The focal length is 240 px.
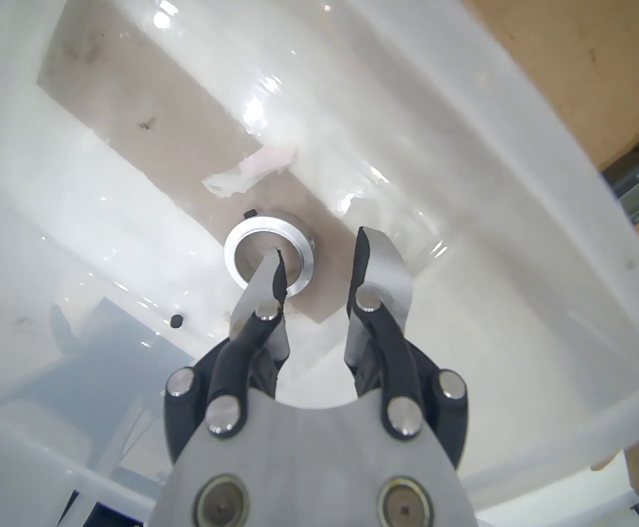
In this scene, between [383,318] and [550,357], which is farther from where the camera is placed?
[550,357]

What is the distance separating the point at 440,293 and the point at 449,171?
0.236ft

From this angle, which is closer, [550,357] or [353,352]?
[353,352]

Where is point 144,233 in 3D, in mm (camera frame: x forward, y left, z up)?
(142, 106, 12)

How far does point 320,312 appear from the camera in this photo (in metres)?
0.156

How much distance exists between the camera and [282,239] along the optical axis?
0.132 metres

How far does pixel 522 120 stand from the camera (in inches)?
4.05

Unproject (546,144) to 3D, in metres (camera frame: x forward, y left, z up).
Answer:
(0.106, -0.108, 0.051)

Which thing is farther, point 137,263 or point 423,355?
point 137,263

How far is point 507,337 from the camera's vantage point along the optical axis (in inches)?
6.14

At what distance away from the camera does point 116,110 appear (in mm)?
113

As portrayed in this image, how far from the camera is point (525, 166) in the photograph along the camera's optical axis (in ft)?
0.364

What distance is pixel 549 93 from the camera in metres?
0.097

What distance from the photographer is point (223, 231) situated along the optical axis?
0.136 meters

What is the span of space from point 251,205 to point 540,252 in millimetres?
162

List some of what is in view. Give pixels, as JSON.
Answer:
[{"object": "silver metal ring", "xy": [307, 261]}]

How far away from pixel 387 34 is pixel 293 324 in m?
0.162

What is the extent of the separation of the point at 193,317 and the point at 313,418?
14.1 centimetres
